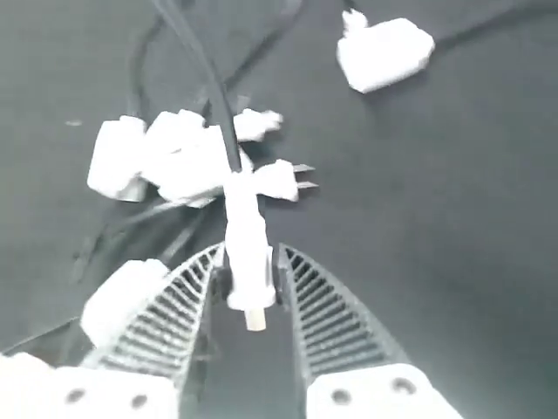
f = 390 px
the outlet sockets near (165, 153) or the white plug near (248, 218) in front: white plug
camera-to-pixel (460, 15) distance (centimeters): 27.3
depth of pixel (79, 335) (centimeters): 25.7
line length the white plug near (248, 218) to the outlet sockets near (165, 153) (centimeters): 14.8
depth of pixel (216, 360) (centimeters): 24.1
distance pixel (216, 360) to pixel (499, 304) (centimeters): 16.7
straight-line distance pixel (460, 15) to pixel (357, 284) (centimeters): 19.7
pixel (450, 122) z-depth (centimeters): 25.5
